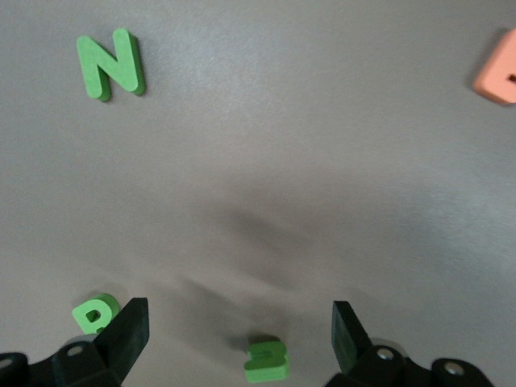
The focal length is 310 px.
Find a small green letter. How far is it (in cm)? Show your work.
Position in the image: (266, 360)
Opposite edges: (247, 359), (288, 359)
Size in pixels = 288 - 247 = 41 px
True size ≈ 2.4 cm
Distance = focal length × true size / size in pixels = 310 × 2.4 / 41 = 18.1 cm
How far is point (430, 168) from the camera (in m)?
0.165
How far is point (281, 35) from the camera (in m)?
0.160
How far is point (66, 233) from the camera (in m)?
0.190
